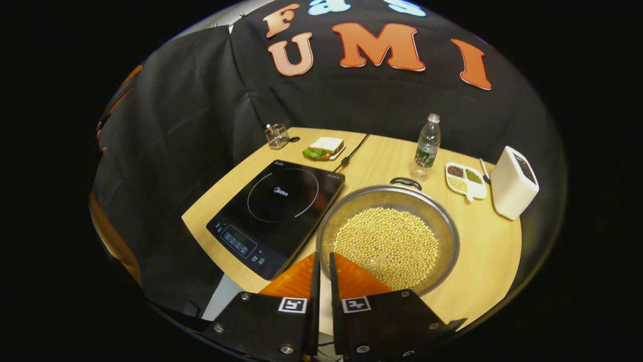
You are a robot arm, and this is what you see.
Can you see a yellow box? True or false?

False.

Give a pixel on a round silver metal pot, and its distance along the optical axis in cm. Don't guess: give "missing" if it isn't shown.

column 389, row 241, 28.7 cm

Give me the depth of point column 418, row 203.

29.3 cm.

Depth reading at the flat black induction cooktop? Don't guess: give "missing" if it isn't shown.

34.8 cm.

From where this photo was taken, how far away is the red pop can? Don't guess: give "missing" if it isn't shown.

missing

